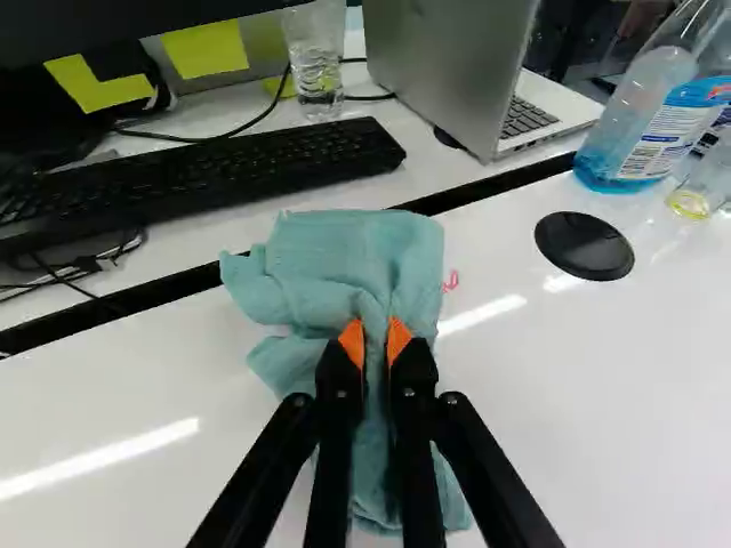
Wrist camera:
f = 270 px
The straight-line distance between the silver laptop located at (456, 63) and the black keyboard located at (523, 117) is 13.0 centimeters.
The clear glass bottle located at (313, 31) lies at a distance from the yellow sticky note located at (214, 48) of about 11.3 centimeters.
